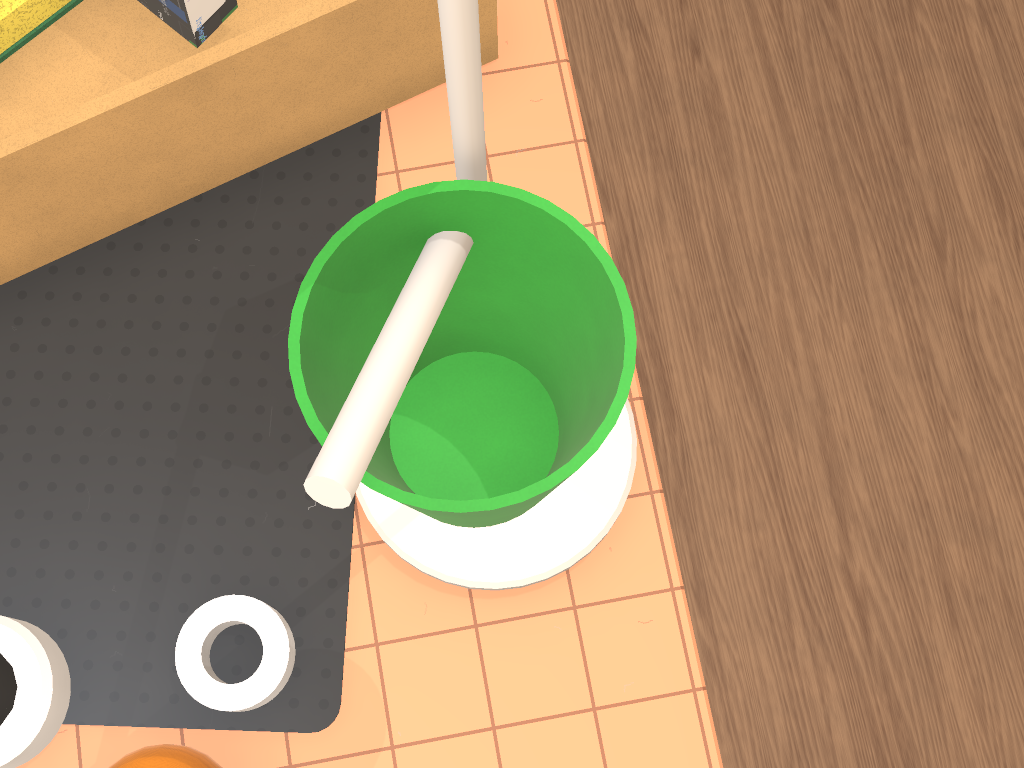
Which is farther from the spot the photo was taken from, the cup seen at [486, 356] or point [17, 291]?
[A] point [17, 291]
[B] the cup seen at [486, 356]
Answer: A
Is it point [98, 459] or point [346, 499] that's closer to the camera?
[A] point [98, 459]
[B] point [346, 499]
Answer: B
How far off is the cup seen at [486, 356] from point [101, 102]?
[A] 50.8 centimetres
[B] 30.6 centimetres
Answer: B
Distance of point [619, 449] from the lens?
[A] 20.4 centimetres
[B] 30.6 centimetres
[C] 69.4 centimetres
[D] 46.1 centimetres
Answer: C
